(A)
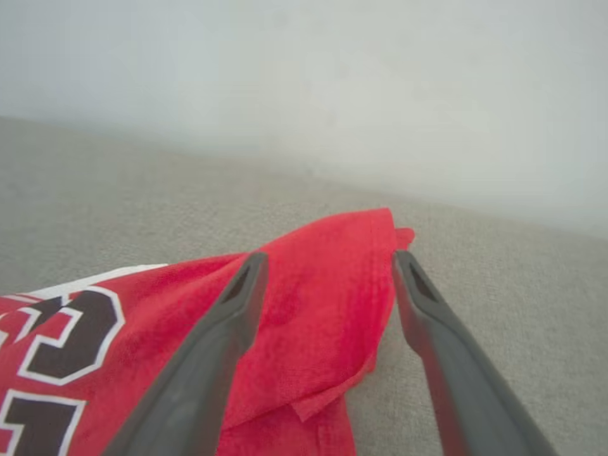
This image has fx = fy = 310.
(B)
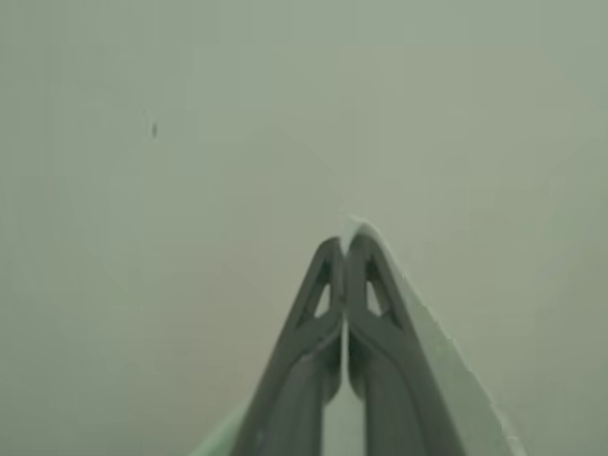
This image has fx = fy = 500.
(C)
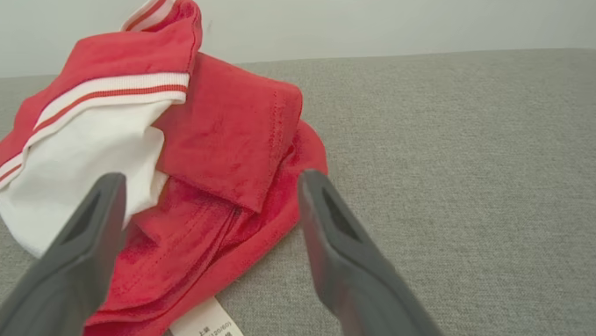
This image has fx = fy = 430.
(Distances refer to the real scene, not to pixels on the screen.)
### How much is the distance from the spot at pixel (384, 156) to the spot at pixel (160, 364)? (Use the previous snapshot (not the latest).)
0.239m

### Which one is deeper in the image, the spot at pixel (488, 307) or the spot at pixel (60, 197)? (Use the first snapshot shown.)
the spot at pixel (60, 197)

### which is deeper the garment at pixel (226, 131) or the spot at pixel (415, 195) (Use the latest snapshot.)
the spot at pixel (415, 195)

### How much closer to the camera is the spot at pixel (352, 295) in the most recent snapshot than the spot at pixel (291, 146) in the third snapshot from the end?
0.404m

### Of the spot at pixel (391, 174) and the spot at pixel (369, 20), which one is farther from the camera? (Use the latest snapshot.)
the spot at pixel (369, 20)

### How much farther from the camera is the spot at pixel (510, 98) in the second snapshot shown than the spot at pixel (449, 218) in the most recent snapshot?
0.166m

